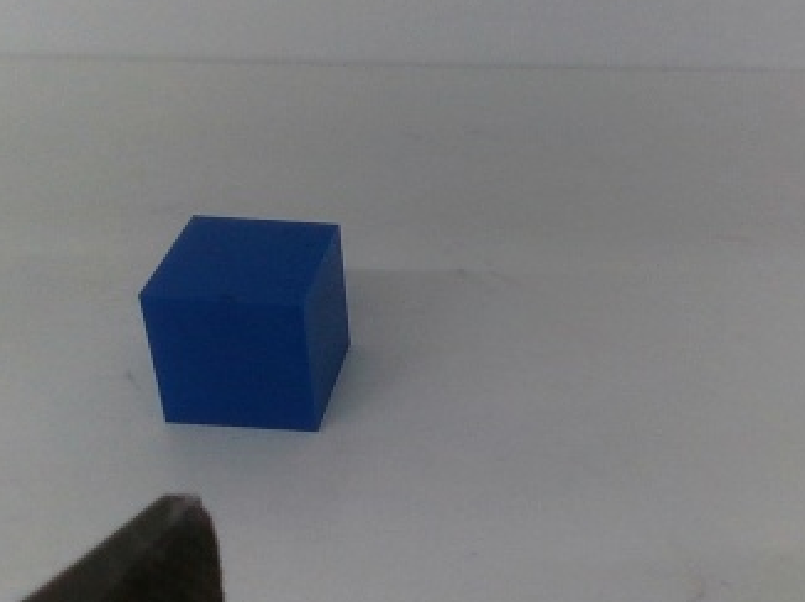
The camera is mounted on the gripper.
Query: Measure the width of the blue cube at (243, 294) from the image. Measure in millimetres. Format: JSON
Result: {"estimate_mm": 70}
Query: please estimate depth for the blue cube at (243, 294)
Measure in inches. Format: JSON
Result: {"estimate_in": 13.3}
